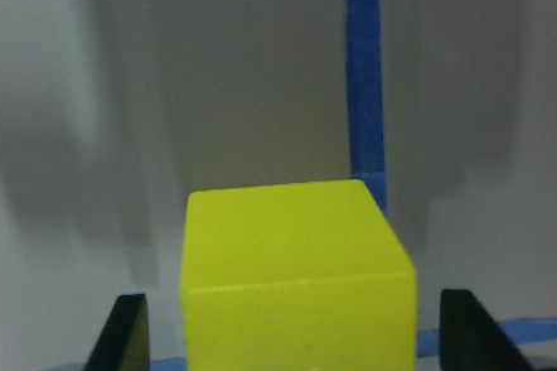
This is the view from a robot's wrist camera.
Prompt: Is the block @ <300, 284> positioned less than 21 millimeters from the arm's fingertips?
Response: No

